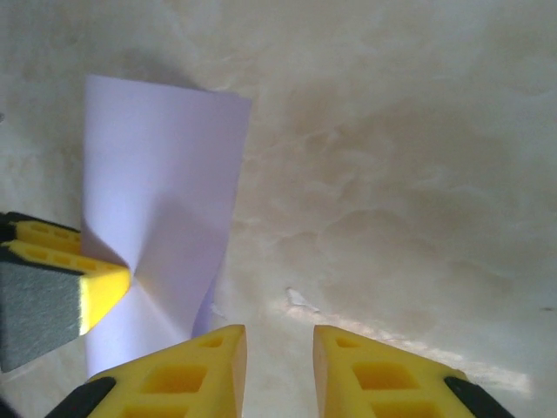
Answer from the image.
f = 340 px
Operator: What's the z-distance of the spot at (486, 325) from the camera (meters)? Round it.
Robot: It's roughly 0.11m from the lens.
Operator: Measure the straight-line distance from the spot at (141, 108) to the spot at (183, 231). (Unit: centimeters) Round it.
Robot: Looks like 7cm.
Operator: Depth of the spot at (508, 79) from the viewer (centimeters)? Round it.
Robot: I'd say 10cm.
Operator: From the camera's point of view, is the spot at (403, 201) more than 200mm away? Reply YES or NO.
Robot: NO.
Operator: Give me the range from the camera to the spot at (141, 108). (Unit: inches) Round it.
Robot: Somewhere near 8in.
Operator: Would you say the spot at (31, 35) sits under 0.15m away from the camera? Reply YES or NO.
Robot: NO.
